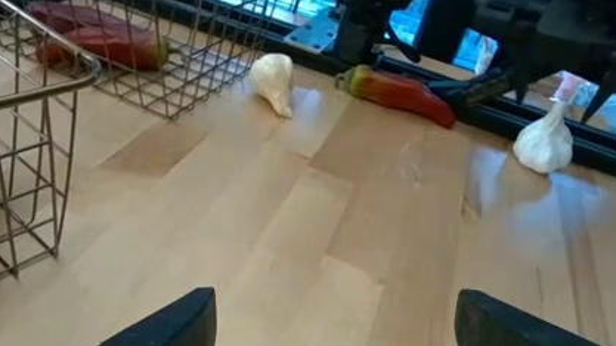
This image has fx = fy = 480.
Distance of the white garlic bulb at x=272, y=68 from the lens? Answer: 19.3 inches.
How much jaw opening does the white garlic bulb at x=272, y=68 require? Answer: 1.6 inches.
